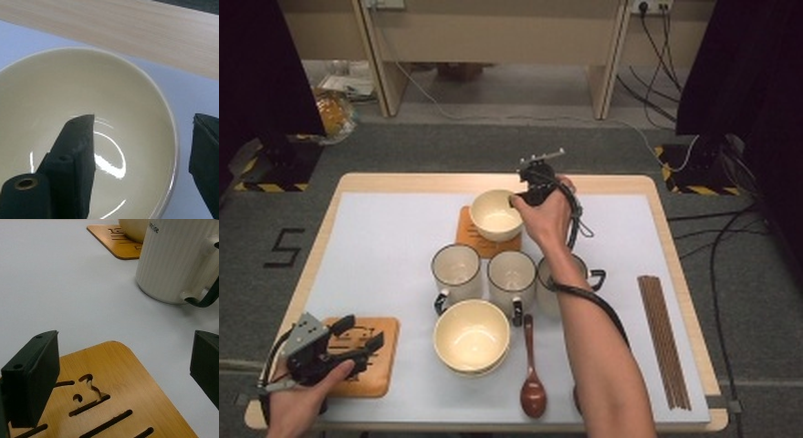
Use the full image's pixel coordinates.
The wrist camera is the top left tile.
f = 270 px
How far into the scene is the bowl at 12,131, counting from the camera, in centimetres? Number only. 17.6
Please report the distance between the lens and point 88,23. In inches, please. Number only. 11.6
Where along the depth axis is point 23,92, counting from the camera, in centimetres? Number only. 17.3
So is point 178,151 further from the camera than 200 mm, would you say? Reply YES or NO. NO.
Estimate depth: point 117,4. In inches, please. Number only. 11.9
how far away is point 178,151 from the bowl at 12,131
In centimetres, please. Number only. 11.0
